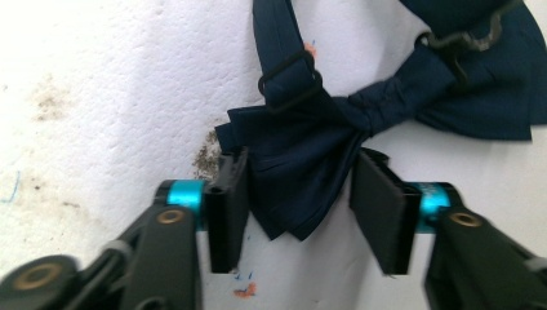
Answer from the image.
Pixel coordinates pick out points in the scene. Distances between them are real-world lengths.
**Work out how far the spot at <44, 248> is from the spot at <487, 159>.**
I'd say 7.1 inches.

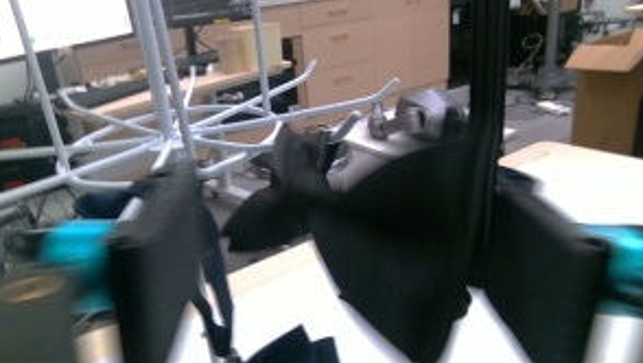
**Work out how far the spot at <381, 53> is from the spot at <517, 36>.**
I'd say 43.3 inches.

